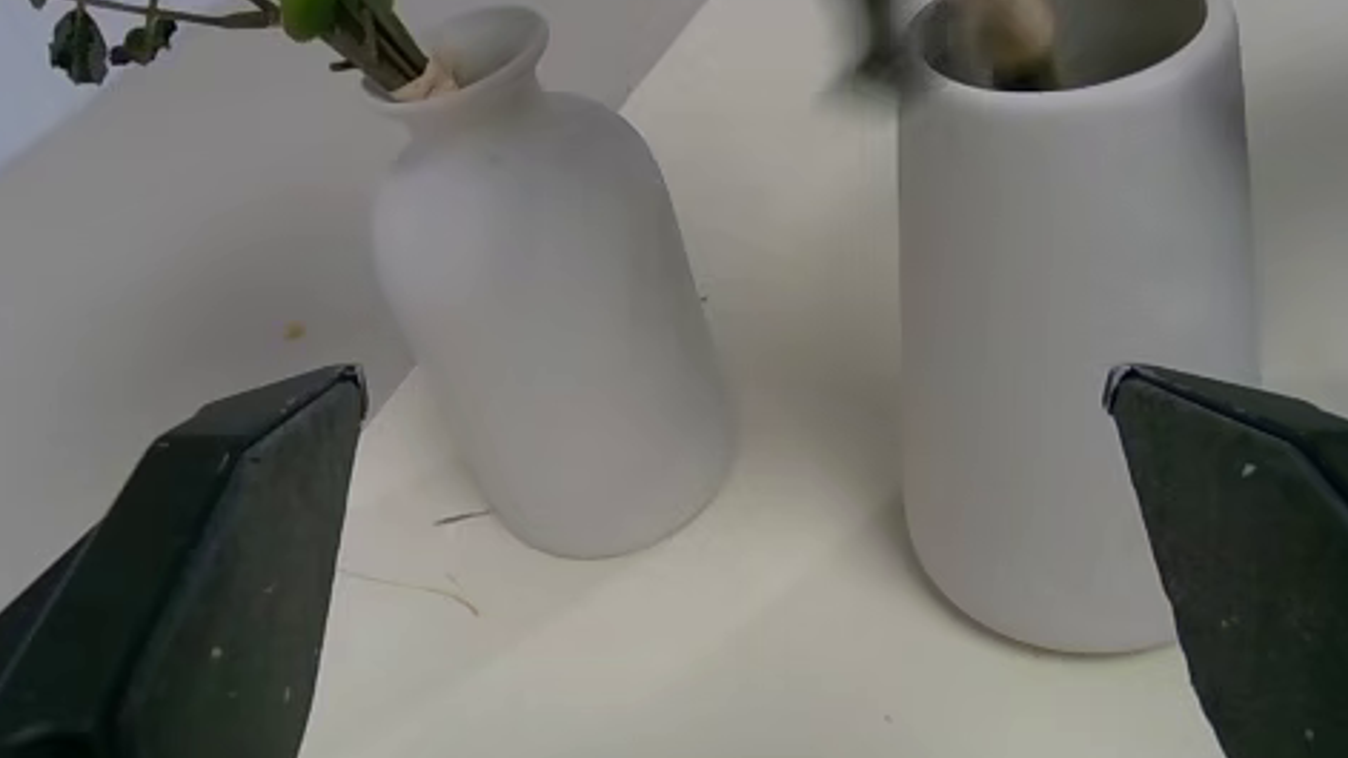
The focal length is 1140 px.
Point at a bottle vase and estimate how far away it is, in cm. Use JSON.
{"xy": [545, 321], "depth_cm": 26.5}
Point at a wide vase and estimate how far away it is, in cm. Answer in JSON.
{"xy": [1063, 321], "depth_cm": 20.2}
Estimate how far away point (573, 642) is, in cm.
30.1
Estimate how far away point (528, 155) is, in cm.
25.3
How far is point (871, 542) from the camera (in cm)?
29.8
